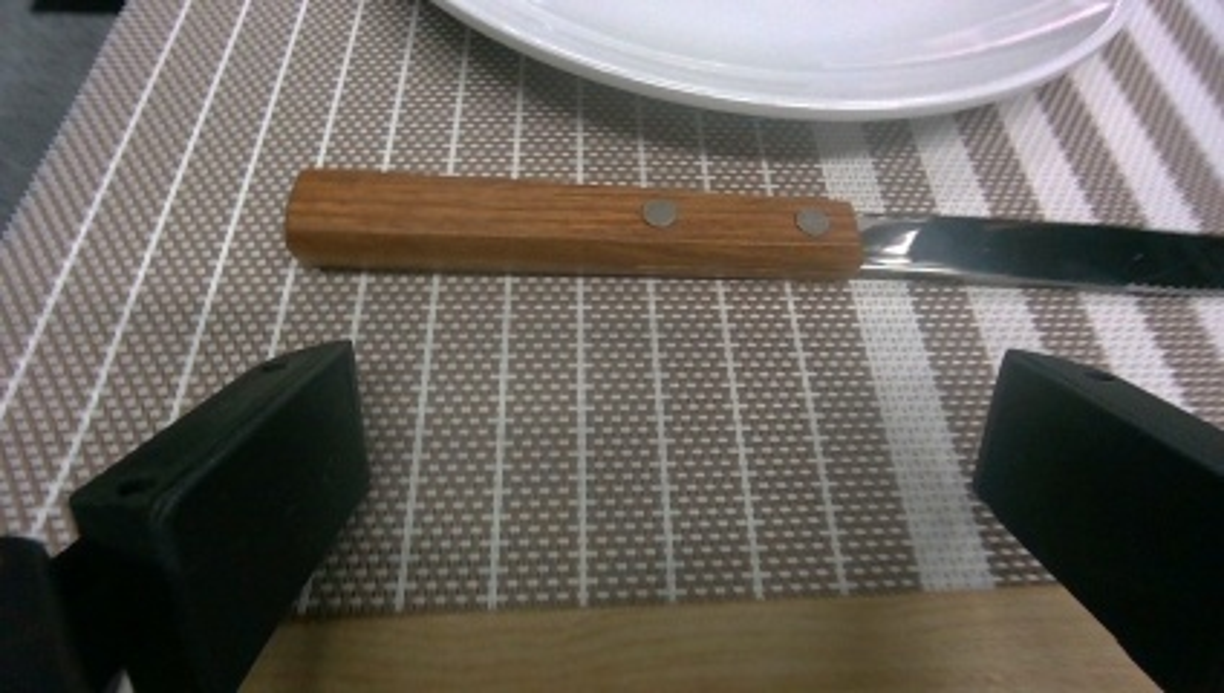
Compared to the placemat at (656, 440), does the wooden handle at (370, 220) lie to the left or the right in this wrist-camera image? left
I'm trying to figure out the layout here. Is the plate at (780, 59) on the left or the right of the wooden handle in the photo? right
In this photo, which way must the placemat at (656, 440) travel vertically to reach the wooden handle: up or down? up
